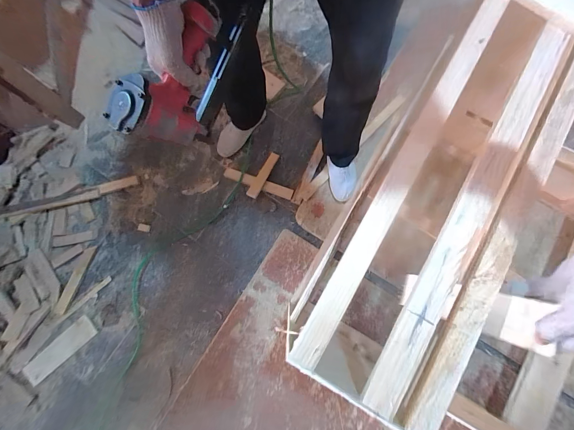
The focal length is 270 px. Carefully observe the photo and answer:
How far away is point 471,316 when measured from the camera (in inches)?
14.55

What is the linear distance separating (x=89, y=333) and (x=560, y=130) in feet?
4.307

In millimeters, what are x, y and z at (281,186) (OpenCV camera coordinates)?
(-21, -107, 1025)

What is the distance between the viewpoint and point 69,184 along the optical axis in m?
0.955

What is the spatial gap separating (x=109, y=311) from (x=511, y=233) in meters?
1.121

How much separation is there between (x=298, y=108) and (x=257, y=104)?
0.187 meters

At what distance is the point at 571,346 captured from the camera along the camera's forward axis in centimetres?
33.5

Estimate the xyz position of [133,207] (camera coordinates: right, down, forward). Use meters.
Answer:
(-0.560, -0.029, 0.991)

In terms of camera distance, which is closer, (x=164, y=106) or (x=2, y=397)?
(x=164, y=106)

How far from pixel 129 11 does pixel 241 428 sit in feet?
5.127

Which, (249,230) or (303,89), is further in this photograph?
(303,89)

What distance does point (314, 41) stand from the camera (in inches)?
46.41

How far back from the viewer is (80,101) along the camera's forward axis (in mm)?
939

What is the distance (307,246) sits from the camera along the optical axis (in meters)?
0.984

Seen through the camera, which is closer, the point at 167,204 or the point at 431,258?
the point at 431,258

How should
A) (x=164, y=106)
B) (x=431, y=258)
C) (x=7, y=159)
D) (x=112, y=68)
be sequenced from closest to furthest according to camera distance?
(x=431, y=258), (x=164, y=106), (x=7, y=159), (x=112, y=68)

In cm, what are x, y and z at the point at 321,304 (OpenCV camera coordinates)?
(4.8, 12.6, 38.4)

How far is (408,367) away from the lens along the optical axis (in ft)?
1.171

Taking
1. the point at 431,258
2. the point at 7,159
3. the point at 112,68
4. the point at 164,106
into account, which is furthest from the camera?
the point at 112,68

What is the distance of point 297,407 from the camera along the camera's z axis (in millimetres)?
887

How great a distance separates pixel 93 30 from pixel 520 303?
1.448m

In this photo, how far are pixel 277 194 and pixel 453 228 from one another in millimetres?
691

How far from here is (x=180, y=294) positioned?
0.967 metres
